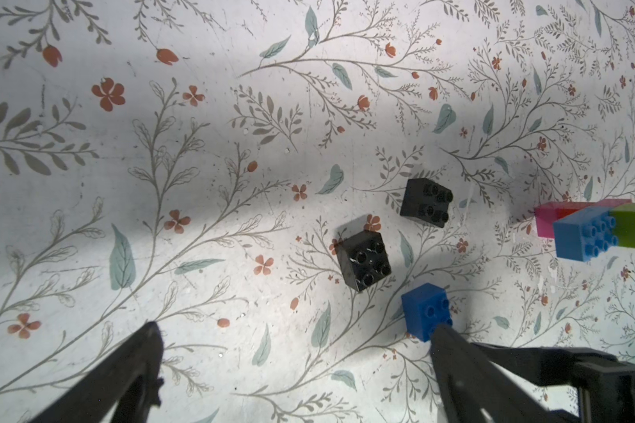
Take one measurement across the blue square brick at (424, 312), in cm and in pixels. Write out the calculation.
True span ≈ 3.6 cm
Edge pixels: (404, 317), (449, 308)
Apparent span = √((449 − 404)² + (317 − 308)²) = 46 px
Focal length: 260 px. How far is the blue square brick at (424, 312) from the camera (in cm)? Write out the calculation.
Depth = focal length × true span ÷ apparent span = 260 × 3.6 ÷ 46 = 20.3 cm
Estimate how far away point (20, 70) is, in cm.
13.8
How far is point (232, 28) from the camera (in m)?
0.178
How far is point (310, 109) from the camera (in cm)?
19.7
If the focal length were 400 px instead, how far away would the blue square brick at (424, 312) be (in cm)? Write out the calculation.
Depth = focal length × true span ÷ apparent span = 400 × 3.6 ÷ 46 = 31.3 cm
